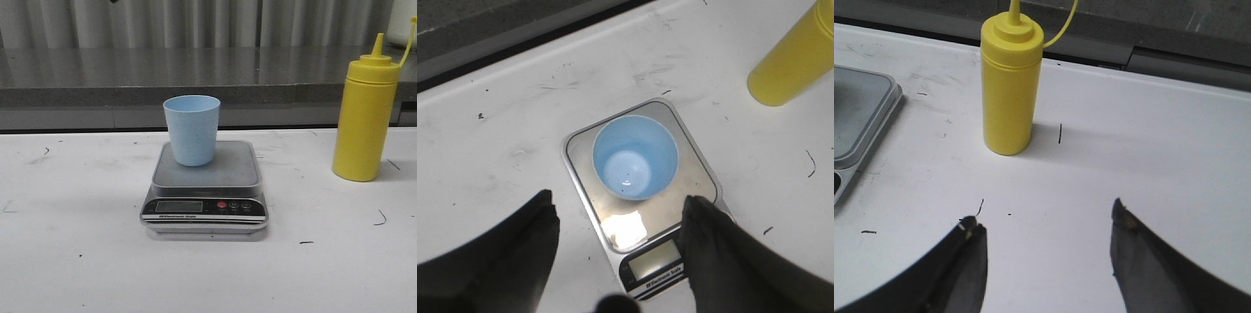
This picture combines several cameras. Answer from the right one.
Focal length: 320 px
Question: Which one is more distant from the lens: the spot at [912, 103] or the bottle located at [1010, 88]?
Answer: The spot at [912, 103]

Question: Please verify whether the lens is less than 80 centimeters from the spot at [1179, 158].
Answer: Yes

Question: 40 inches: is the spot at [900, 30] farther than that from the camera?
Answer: No

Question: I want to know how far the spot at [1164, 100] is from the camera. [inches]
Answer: Around 20.9 inches

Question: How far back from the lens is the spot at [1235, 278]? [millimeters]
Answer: Around 357 millimeters

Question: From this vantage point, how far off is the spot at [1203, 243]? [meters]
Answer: Around 0.378 meters

